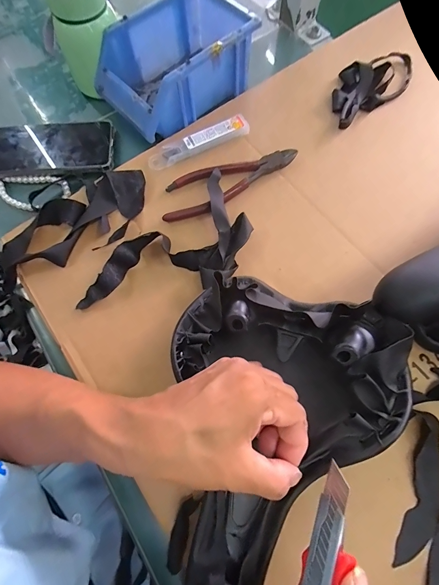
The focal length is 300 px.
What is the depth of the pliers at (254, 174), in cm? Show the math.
Edges: (166, 190), (297, 150)
Real size across the line of sight ~ 15.5 cm
Apparent size = sqrt((297 - 166)**2 + (190 - 150)**2) = 137 px
Distance = focal length * real size / apparent size = 300 * 15.5 / 137 = 33.9 cm
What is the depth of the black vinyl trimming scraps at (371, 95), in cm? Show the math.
Edges: (332, 106), (411, 58)
Real size across the line of sight ~ 11.6 cm
Apparent size = sqrt((411 - 332)**2 + (106 - 58)**2) = 92 px
Distance = focal length * real size / apparent size = 300 * 11.6 / 92 = 37.8 cm
